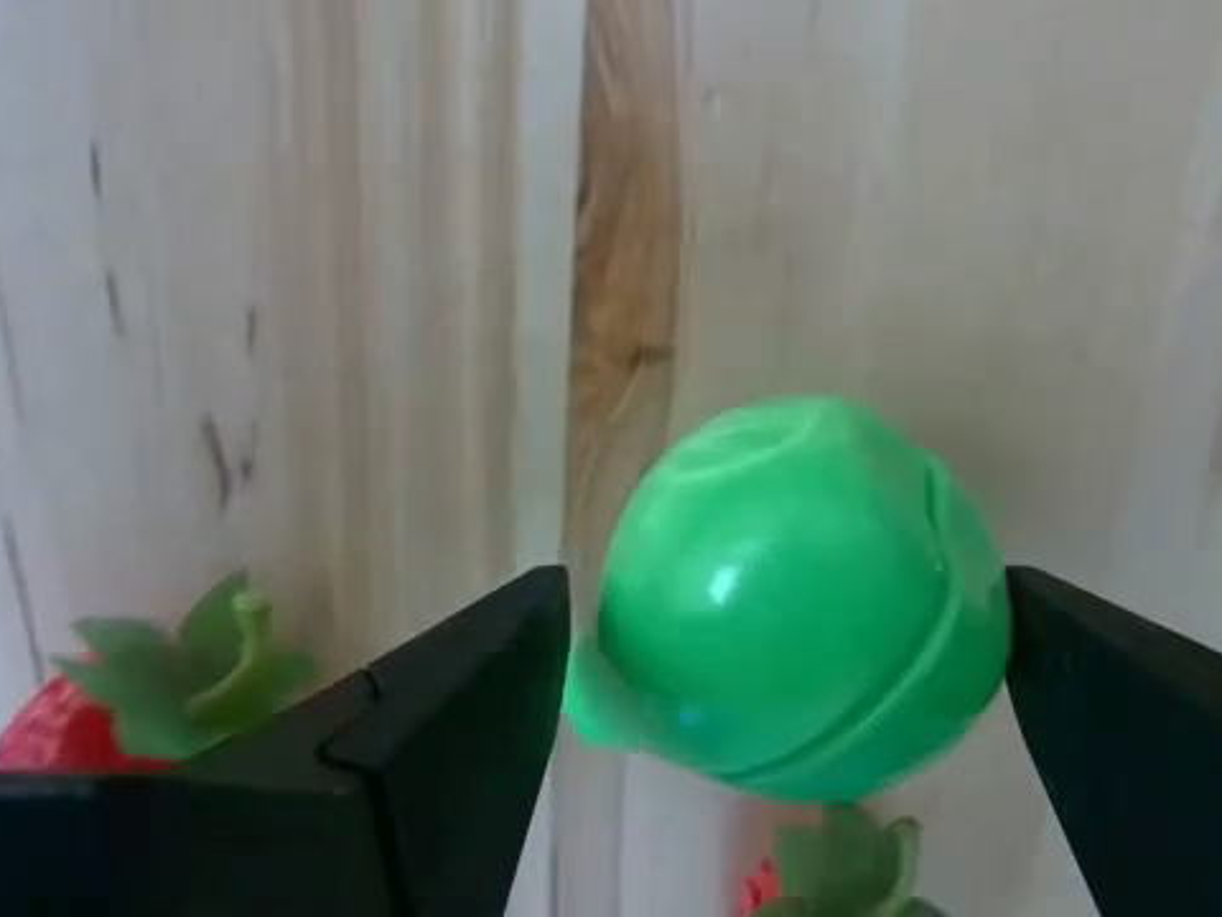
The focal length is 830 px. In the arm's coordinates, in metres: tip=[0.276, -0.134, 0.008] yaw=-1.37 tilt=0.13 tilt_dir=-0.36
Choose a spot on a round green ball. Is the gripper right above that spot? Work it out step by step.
Round green ball: pixel (785, 599)
Going straight down, the gripper lands at: (802, 609)
Error right in the image ~ -0.005 m
Error up in the image ~ 0.010 m
Image right, in the arm's axes = (cos(yaw), sin(yaw)) = (cos(-1.37), sin(-1.37)) = (0.199, -0.980)
Image up, in the arm's axes = (-sin(yaw), cos(yaw)) = (0.980, 0.199)
Move = error right * image right + error up * image up = -0.005 * (0.199, -0.980) + 0.010 * (0.980, 0.199) = (0.009, 0.007) m
New position = tip + move = (0.276, -0.134) + (0.009, 0.007) = (0.285, -0.127) m
Distance to move = sqrt(0.009**2 + 0.007**2) = 0.011 m
Lined up (within 0.02 m)? 0.011 < 0.02, so yes
